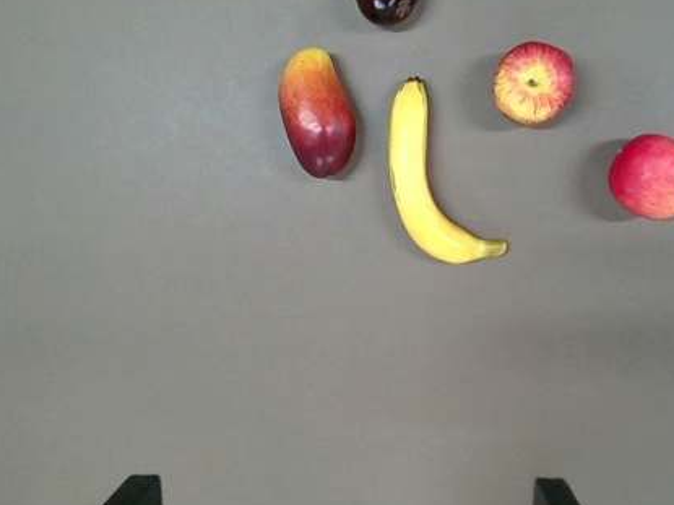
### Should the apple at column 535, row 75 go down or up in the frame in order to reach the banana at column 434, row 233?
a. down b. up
a

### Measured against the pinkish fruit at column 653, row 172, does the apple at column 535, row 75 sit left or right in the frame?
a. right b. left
b

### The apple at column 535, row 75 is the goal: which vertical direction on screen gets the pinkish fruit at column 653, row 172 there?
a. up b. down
a

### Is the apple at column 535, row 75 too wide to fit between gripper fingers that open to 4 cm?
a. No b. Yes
b

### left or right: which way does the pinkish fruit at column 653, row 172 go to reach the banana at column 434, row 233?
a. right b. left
b

